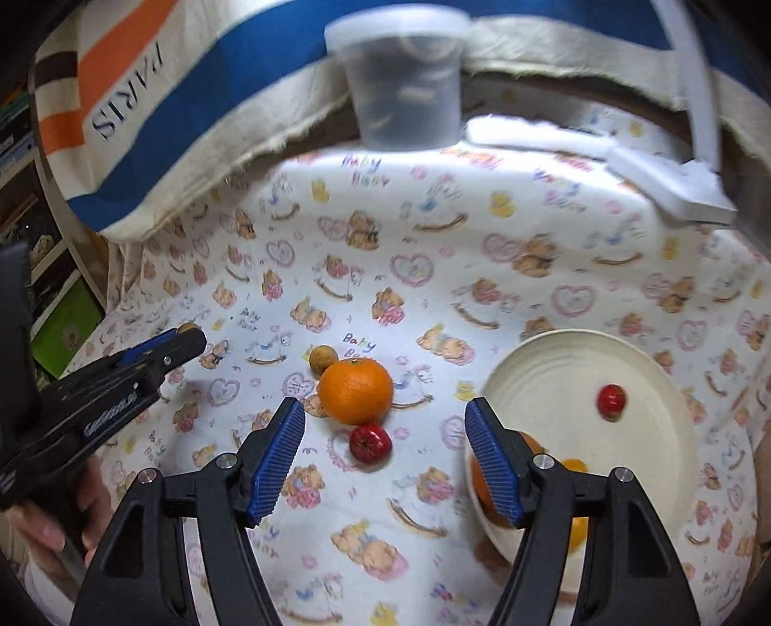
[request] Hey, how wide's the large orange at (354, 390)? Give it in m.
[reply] 0.048 m.
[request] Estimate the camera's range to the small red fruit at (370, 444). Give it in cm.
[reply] 16.9 cm.
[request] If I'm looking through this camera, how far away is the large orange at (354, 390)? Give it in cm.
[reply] 17.4 cm.
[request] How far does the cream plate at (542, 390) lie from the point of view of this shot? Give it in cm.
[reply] 19.4 cm.
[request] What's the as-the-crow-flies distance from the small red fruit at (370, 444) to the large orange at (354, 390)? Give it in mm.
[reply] 35 mm.
